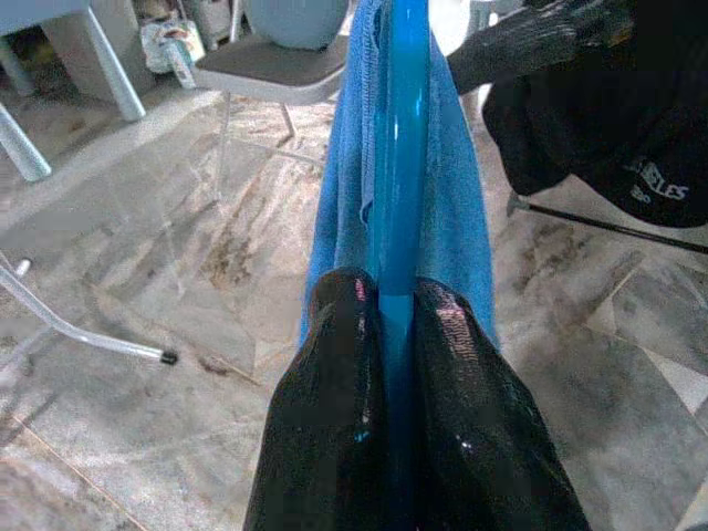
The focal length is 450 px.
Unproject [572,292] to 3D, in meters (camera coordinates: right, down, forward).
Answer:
(0.510, 0.067, 1.052)

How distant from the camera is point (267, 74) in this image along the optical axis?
0.984 metres

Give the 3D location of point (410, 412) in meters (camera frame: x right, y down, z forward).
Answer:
(0.009, 0.024, 0.074)

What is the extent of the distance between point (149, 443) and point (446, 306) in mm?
927

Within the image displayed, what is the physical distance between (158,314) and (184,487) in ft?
1.335

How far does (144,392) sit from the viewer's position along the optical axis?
0.913 metres

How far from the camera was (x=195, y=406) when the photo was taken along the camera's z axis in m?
0.887

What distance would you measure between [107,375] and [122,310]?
17.2 centimetres

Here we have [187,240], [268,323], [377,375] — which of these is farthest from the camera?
[187,240]

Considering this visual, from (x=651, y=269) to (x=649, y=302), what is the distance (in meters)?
0.110

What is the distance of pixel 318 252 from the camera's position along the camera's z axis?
160mm

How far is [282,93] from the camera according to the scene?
0.958m

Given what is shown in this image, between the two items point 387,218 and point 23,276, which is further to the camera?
point 23,276

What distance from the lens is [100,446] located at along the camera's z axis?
0.844m

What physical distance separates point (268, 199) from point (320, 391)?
1.290 metres

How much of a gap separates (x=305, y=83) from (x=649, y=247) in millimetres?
934

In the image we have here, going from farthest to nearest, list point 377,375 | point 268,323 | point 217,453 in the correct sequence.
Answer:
1. point 268,323
2. point 217,453
3. point 377,375

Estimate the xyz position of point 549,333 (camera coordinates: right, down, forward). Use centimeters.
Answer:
(42.5, 15.2, 98.2)

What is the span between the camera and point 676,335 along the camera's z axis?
0.952 metres

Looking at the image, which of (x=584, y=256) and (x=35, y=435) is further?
(x=584, y=256)

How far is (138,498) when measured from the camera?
780 mm

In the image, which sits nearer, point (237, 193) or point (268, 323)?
point (268, 323)

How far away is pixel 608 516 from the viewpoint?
0.704m
